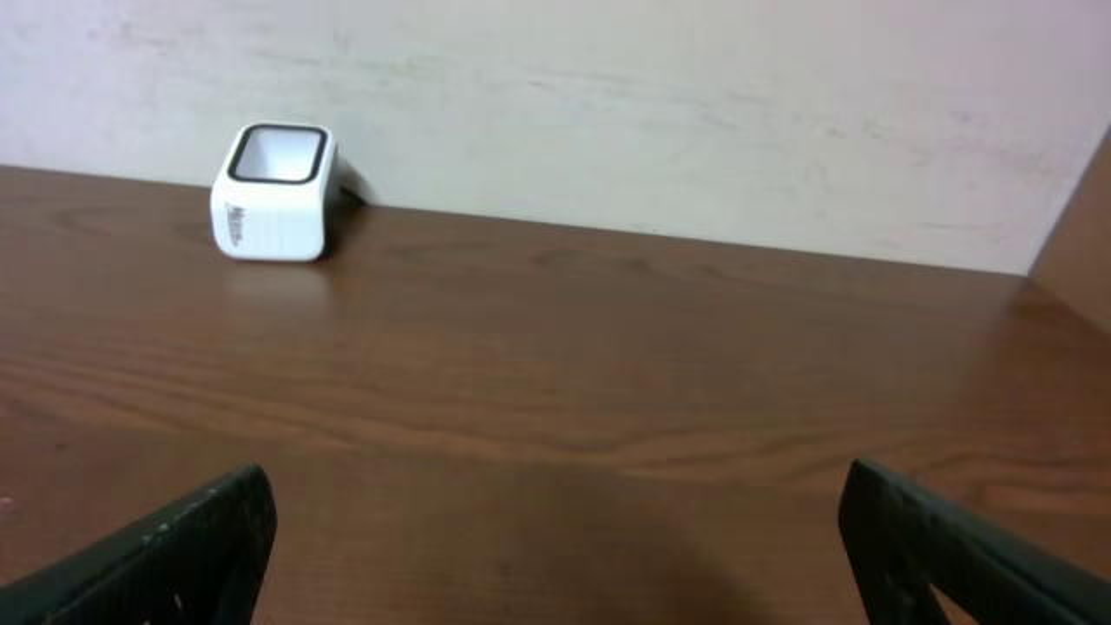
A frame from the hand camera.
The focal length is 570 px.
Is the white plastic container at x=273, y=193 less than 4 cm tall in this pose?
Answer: No
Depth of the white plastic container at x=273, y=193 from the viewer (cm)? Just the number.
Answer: 45
